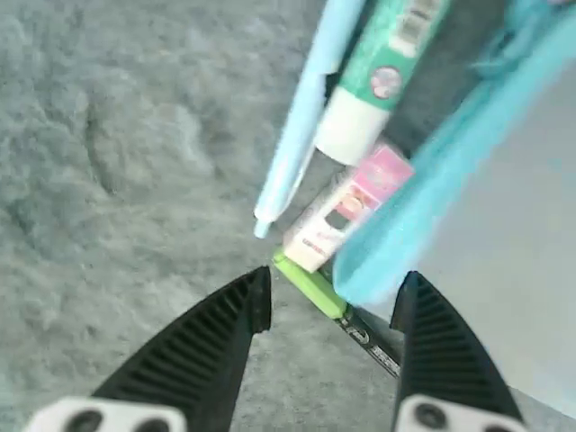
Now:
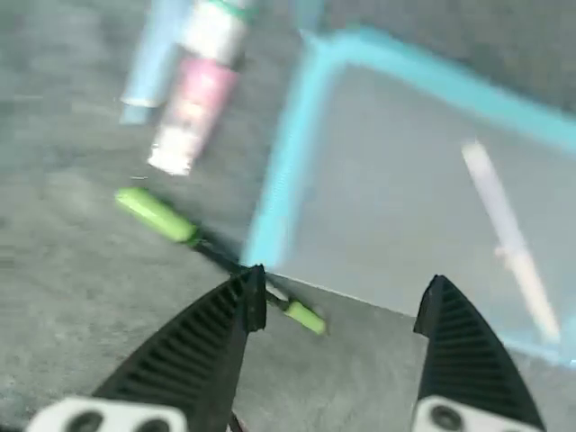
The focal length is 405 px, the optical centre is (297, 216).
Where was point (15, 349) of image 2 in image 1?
out of view
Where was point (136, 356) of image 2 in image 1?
on the gripper
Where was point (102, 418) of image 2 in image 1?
on the gripper
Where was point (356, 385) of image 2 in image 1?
out of view
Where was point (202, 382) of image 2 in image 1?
on the gripper
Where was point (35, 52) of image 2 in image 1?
[115, 165]
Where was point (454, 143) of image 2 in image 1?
out of view
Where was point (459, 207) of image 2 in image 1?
out of view
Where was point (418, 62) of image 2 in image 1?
out of view
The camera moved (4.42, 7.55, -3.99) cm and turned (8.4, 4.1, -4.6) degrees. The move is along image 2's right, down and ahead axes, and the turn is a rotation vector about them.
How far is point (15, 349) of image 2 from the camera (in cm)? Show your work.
Same point in image 1: out of view, so can't triangulate
Estimated depth ≈ 25.4 cm
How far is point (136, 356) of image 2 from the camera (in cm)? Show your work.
Same point in image 1: it moves with the camera, so can't triangulate
Estimated depth ≈ 8.9 cm
